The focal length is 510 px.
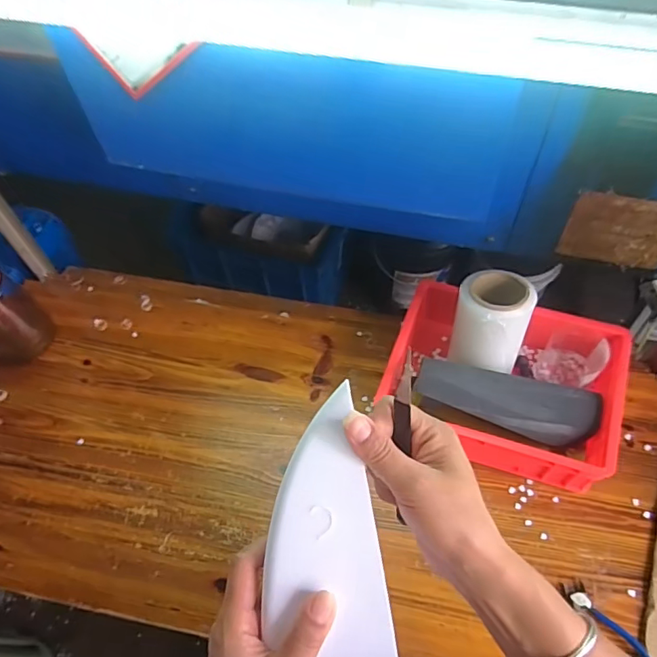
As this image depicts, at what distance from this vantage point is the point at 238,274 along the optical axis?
5.625 feet

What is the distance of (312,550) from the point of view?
11.26 inches

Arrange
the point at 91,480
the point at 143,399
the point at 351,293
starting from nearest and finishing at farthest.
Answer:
the point at 91,480, the point at 143,399, the point at 351,293

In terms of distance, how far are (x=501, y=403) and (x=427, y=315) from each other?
0.761 ft

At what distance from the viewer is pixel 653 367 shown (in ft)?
2.730

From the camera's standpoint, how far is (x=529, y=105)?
0.811m

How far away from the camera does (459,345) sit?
0.777m

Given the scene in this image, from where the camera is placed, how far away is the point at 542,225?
3.069 ft

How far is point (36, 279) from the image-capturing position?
104.5 cm

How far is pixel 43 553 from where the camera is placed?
2.323ft

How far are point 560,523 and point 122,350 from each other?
781 millimetres

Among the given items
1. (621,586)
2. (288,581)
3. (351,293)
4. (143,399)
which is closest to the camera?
(288,581)

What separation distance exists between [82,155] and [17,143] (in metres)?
0.140

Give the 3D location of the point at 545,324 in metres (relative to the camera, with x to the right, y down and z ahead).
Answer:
(0.333, 0.002, 0.789)

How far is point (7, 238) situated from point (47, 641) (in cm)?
105.2

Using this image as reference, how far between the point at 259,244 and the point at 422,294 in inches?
36.14

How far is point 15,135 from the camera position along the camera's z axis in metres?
1.209

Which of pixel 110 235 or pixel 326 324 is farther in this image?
pixel 110 235

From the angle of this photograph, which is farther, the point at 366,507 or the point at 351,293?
the point at 351,293

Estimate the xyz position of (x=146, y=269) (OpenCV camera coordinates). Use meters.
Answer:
(-0.548, -0.158, 1.627)

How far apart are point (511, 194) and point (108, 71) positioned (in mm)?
628

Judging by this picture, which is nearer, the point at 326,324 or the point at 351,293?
the point at 326,324

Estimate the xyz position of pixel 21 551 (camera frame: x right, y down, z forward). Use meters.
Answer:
(-0.451, 0.331, 0.713)
